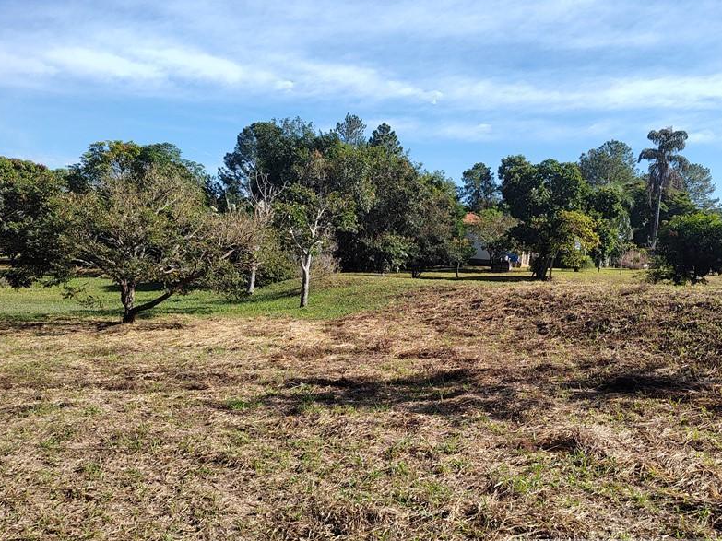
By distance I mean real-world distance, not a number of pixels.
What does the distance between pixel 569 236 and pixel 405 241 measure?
12.9m

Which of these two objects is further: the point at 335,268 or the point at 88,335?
the point at 335,268

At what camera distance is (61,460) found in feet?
16.0

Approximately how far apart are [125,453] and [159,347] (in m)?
6.65

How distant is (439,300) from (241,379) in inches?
359

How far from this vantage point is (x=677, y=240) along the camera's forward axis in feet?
74.7

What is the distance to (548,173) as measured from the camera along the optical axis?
4440 cm

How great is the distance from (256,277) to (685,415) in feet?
69.0

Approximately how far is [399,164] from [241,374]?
32.3 meters

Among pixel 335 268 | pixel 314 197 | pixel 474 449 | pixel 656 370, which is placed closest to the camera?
pixel 474 449

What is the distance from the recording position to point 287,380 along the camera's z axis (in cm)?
794

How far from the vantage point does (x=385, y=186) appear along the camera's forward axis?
37.2 meters

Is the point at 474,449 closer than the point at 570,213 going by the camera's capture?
Yes

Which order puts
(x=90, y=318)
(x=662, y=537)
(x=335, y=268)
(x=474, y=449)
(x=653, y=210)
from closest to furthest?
1. (x=662, y=537)
2. (x=474, y=449)
3. (x=90, y=318)
4. (x=335, y=268)
5. (x=653, y=210)

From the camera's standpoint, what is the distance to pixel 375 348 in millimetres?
10381

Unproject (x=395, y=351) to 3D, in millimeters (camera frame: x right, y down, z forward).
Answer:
(737, 1711, 9965)

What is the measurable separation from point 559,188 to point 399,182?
15695 mm

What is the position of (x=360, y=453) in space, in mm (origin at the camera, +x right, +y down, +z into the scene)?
(0, 1860, 4803)

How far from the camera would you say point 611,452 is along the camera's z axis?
4.35 metres

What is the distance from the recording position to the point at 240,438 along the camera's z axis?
17.6 feet

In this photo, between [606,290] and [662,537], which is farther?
[606,290]

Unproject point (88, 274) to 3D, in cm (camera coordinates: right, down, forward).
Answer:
(-792, 12, 1443)

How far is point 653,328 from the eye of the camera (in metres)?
8.77
